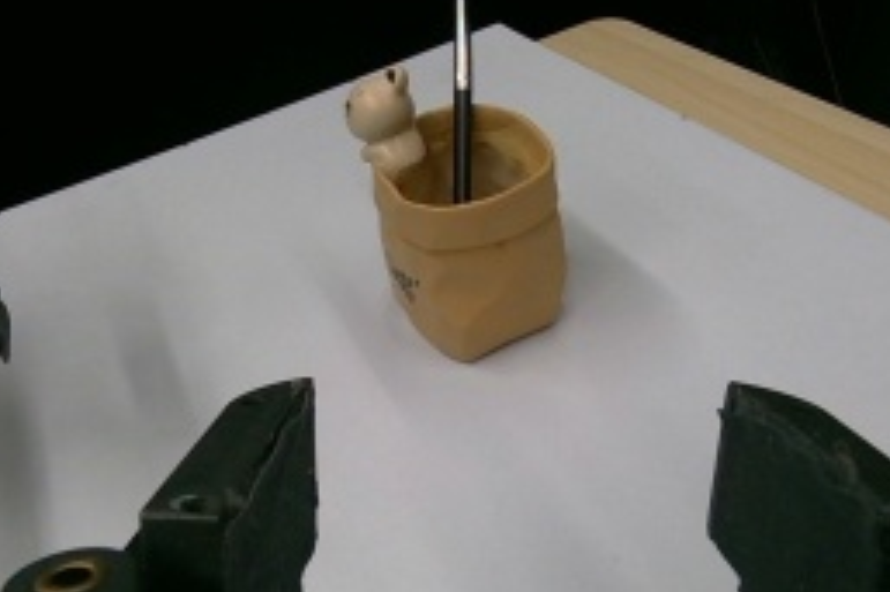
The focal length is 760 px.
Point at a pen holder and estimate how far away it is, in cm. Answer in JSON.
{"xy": [476, 250], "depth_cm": 27.5}
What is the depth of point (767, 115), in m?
0.461
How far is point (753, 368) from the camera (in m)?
0.290
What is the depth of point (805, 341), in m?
0.295
